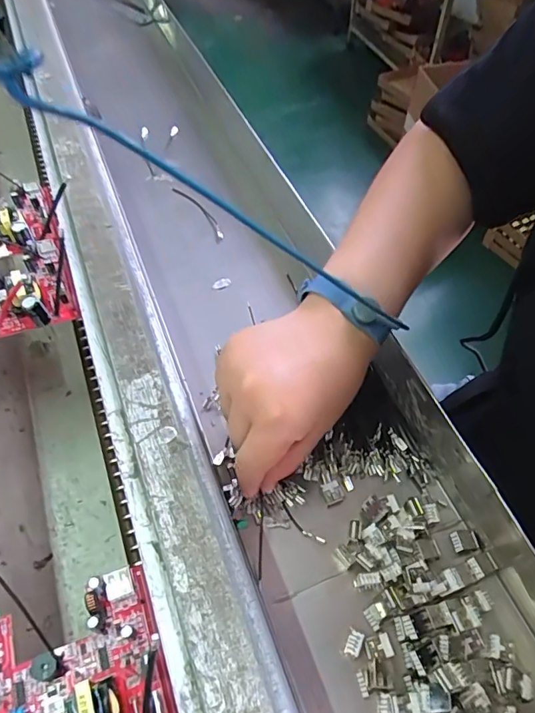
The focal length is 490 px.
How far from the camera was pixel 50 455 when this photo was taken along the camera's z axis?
41.3 cm

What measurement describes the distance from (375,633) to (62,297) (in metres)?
0.312

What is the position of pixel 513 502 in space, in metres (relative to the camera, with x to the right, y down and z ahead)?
(0.220, 0.131, 0.415)

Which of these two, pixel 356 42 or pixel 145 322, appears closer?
pixel 145 322

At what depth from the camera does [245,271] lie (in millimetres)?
469

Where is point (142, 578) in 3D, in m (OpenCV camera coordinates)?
(-0.067, 0.120, 0.257)

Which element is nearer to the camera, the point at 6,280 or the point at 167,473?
the point at 167,473

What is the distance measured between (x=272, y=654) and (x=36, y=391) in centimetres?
33.2

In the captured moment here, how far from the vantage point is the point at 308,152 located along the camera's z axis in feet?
5.646

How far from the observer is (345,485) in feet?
1.096

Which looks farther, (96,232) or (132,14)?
(132,14)

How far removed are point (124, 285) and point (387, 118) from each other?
1738mm

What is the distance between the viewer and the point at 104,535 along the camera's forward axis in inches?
14.49

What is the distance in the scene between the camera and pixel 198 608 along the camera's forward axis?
0.770 feet

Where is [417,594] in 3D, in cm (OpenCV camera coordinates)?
(9.0, 14.2, 27.5)

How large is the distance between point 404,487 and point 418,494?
0.011m

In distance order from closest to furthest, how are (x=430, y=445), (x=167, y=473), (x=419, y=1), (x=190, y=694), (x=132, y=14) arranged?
(x=190, y=694)
(x=167, y=473)
(x=430, y=445)
(x=132, y=14)
(x=419, y=1)

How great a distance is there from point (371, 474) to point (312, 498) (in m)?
0.046

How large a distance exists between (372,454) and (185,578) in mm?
161

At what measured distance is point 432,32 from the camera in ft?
6.475

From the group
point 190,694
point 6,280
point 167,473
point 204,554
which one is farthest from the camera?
point 6,280

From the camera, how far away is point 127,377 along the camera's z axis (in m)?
0.321

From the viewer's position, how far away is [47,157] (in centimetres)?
47.7
